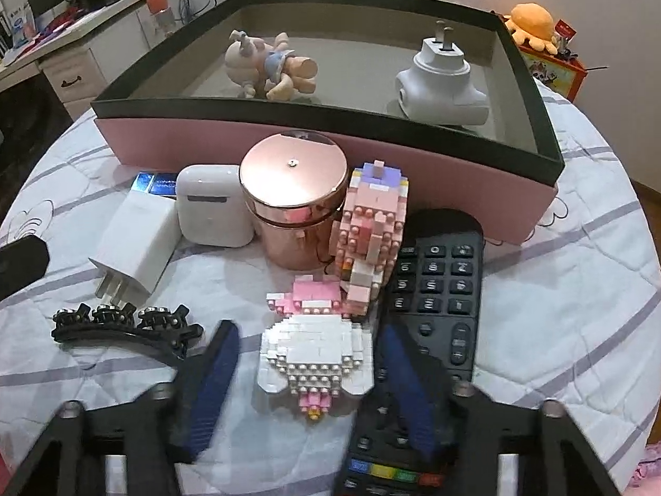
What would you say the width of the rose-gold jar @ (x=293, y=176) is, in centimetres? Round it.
4 cm
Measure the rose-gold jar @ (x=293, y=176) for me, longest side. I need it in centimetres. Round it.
6 cm
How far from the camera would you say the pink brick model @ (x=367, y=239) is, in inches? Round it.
5 in
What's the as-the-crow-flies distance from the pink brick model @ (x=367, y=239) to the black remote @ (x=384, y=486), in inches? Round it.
4 in
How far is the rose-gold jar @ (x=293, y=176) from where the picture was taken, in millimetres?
128 mm
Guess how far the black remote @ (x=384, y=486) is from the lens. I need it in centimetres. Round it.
9 cm
